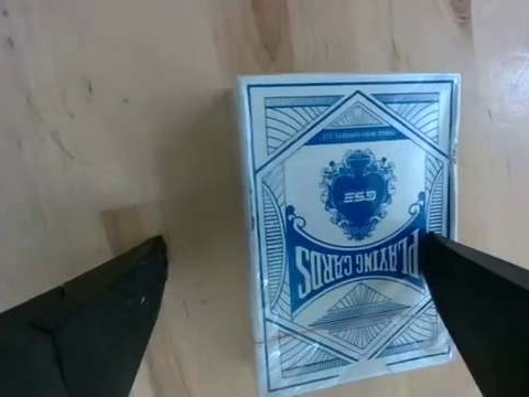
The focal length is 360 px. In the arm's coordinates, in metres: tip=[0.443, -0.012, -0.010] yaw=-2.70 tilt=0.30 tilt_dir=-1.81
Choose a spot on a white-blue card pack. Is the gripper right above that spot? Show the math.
White-blue card pack: pixel (348, 199)
Where the gripper would land: (304, 256)
Offset right in the picture ≈ 0.004 m
Offset up in the picture ≈ 0.020 m
Picture right, in the arm's axes = (cos(yaw), sin(yaw)) = (cos(-2.70), sin(-2.70)) = (-0.904, -0.427)
Picture up, in the arm's axes = (-sin(yaw), cos(yaw)) = (0.427, -0.904)
Move = offset right × picture right + offset up × picture up = 0.004 × (-0.904, -0.427) + 0.020 × (0.427, -0.904) = (0.005, -0.020) m
Goal = tip + move = (0.443, -0.012) + (0.005, -0.020) = (0.448, -0.032) m
Length of the move = √(0.005² + (-0.020)²) = 0.021 m
Lined up (within 0.02 m)? 0.021 ≥ 0.02, so no
